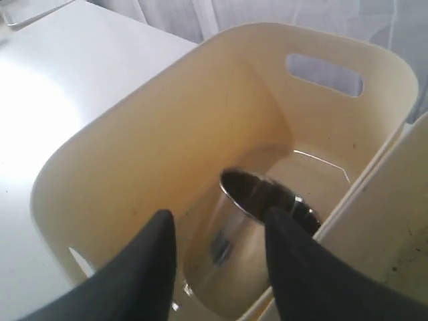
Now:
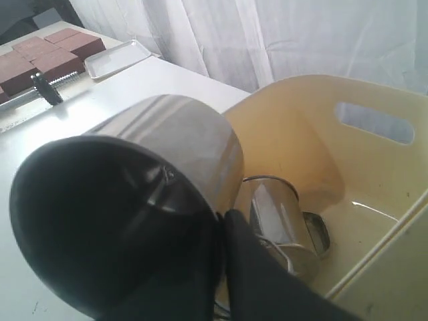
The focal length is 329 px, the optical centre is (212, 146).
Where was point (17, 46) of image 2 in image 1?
out of view
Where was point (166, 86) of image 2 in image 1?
[99, 35]
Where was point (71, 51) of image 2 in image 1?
out of view
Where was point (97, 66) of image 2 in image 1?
[14, 10]
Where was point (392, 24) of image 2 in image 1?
out of view
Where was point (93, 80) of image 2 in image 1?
[11, 28]
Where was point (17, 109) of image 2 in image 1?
out of view
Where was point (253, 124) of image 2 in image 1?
[201, 78]
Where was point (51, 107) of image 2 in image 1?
out of view
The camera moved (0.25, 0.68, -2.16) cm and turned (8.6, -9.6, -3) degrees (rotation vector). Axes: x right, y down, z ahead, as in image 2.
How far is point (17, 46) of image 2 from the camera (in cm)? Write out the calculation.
Match in image 1: out of view, so can't triangulate
Depth ≈ 131.5 cm
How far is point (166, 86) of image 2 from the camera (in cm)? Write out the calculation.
Match in image 1: (99, 35)
Lens distortion: small
Corrected for the turn = (99, 35) rotated by (-8.6, 9.6, 3) degrees = (165, 87)
Disparity in x = 165 - 166 = -1 px, too small to triangulate
Depth ≈ 73.0 cm
